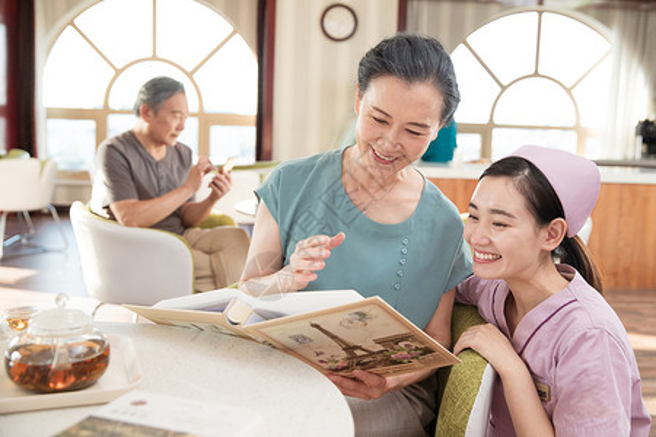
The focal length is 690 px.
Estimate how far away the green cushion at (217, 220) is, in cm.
329.9
